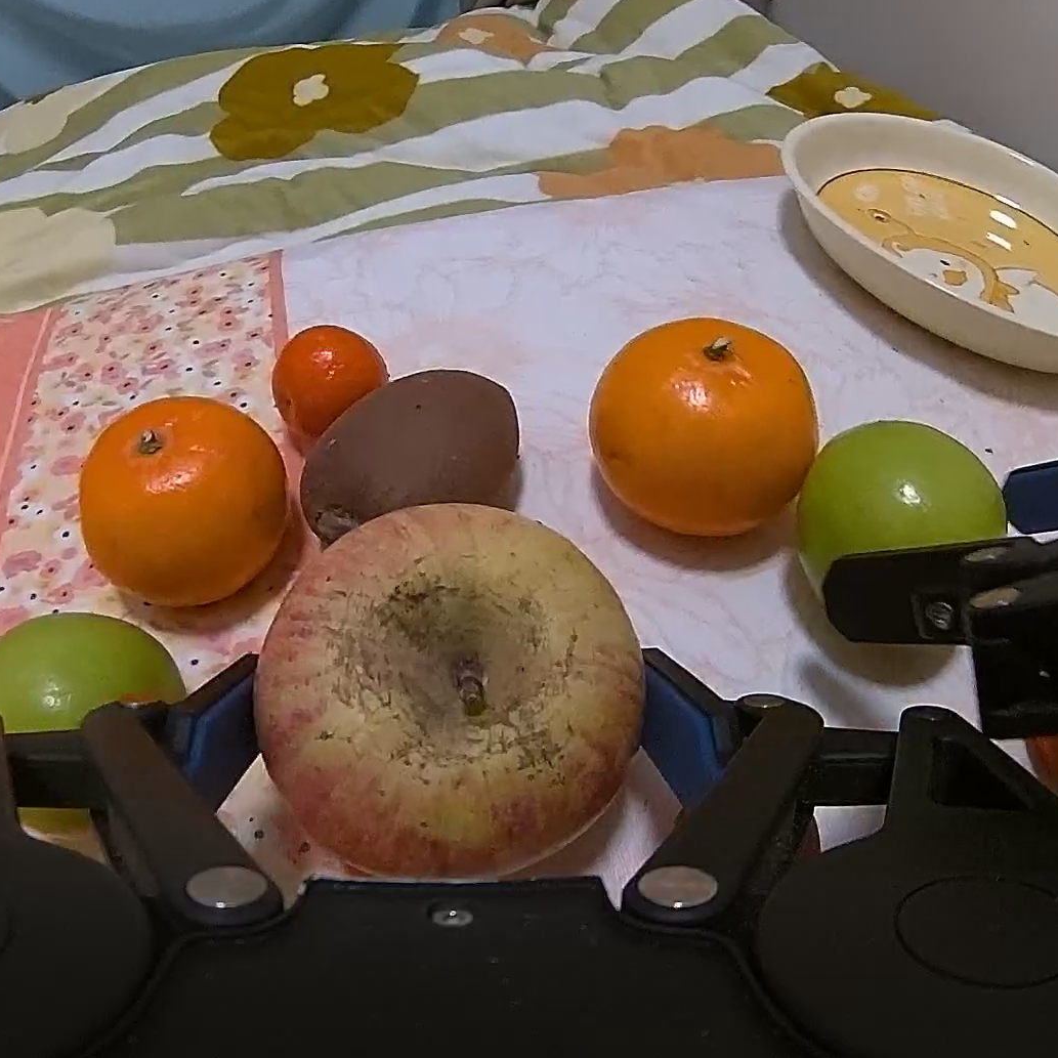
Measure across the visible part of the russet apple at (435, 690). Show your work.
True span: about 6.5 cm
Opposite edges: (254, 690), (643, 690)
Span in pixels = 643 - 254 = 389 px
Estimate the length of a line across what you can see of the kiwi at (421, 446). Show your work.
True span: about 5.9 cm
Opposite edges: (302, 474), (517, 424)
Span in pixels = sqrt((517 - 302)^2 + (474 - 424)^2) = 221 px
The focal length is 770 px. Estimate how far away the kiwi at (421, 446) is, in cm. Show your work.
Distance = focal length * true span / span in pixels = 770 * 5.9 / 221 = 20.6 cm
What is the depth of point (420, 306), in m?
0.285
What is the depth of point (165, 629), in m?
0.198
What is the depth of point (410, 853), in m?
0.109
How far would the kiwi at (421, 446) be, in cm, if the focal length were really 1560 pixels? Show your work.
Distance = focal length * true span / span in pixels = 1560 * 5.9 / 221 = 41.6 cm
